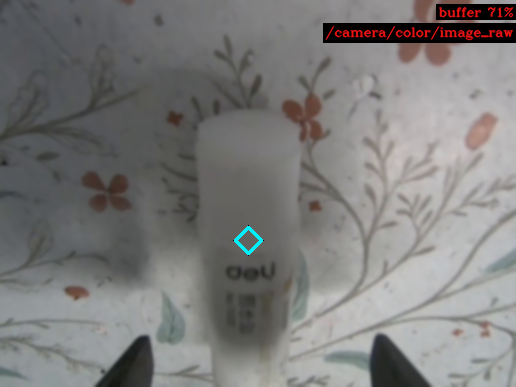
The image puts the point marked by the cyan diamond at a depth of 7.0 cm.
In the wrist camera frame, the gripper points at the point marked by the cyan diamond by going up.
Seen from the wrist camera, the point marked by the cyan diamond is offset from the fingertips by 0.2 cm left.
